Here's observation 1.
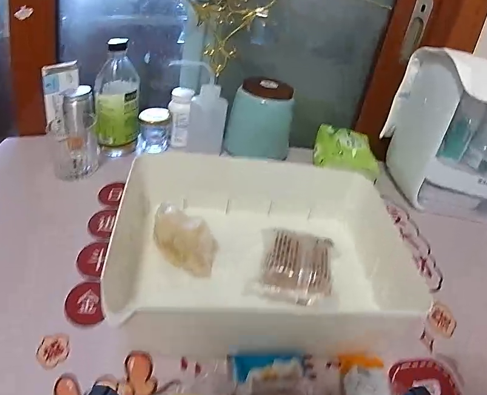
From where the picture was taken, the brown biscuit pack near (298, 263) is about 39.8 cm away.
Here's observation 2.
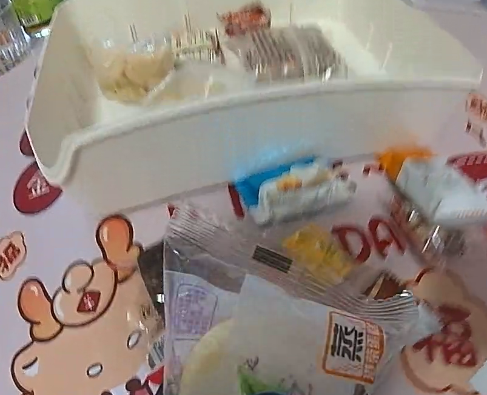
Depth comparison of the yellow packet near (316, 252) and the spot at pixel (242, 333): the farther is the yellow packet near (316, 252).
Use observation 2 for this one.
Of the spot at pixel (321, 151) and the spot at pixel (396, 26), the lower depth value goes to the spot at pixel (321, 151).
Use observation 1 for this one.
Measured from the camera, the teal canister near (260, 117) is 60.5 cm away.
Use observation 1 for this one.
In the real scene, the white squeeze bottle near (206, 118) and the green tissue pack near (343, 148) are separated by 22.9 cm, point to point.
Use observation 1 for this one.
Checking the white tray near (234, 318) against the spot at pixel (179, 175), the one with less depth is the white tray near (234, 318).
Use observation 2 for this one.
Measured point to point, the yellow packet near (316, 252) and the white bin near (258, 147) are 7.8 cm apart.
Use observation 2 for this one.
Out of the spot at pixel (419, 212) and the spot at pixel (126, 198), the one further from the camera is the spot at pixel (126, 198).
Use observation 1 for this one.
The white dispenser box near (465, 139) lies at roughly 56.8 cm from the camera.
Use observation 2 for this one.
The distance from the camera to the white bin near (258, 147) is 24.1 cm.
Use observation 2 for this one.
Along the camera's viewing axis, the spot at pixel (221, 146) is 23.1 cm out.
